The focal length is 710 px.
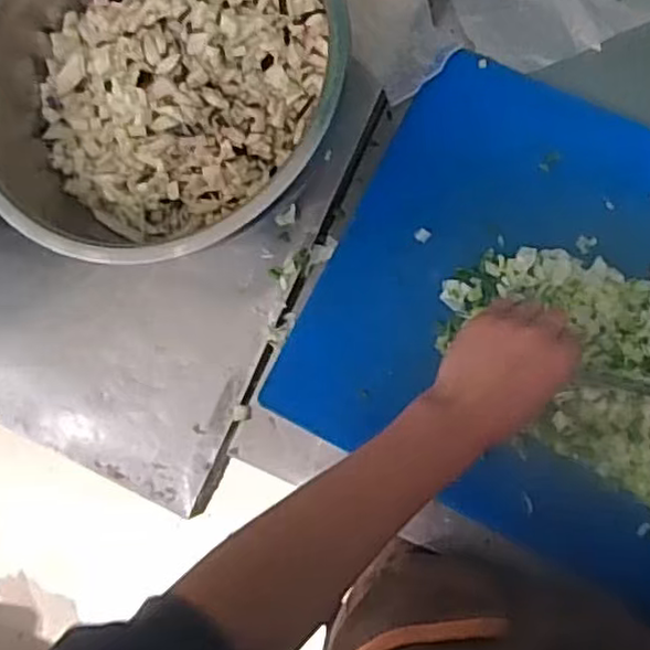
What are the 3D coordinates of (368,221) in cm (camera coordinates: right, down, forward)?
(4.0, -9.2, 62.5)

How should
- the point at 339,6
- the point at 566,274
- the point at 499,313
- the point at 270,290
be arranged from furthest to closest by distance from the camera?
the point at 270,290 > the point at 566,274 > the point at 339,6 > the point at 499,313

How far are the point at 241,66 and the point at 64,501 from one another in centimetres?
133.6

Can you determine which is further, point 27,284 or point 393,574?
point 27,284

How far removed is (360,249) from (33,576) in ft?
4.319

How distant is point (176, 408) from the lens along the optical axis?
659mm

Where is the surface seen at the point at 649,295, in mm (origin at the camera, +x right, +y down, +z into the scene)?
(267, -25, 558)

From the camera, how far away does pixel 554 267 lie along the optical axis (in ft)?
1.865

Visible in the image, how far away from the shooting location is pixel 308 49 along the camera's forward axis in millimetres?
571

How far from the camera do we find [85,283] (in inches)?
27.05

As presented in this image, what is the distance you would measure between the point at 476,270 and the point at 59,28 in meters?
0.426

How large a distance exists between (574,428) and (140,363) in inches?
15.08

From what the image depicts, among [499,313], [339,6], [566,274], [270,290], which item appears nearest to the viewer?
[499,313]

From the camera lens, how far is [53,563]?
64.61 inches

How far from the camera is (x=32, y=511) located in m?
1.624

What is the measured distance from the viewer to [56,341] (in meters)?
0.695

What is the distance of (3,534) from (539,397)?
1462mm

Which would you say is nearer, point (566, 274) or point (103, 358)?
point (566, 274)

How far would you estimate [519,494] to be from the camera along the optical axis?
56.4cm

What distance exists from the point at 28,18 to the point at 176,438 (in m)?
0.415

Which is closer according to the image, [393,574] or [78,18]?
[393,574]

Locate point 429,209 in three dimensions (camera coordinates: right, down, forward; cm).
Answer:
(9.2, -10.1, 60.5)

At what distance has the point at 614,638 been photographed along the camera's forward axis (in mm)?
421
